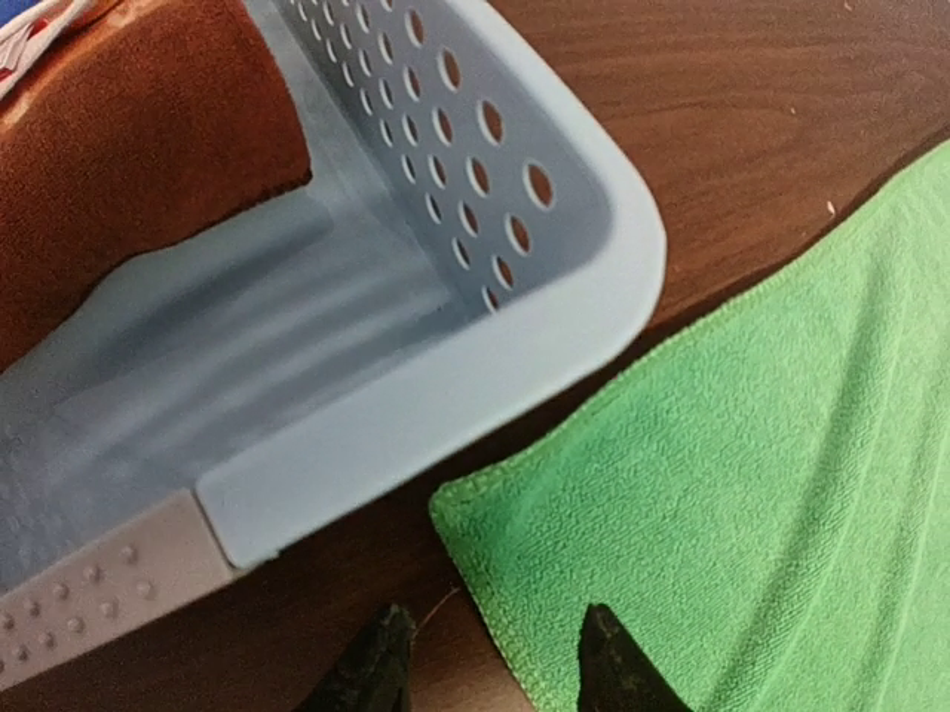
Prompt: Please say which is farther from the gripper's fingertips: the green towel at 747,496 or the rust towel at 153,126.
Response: rust towel

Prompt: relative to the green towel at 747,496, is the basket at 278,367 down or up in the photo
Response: up

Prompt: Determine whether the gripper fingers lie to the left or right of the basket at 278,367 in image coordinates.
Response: right

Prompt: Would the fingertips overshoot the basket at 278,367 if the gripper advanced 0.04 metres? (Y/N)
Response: N

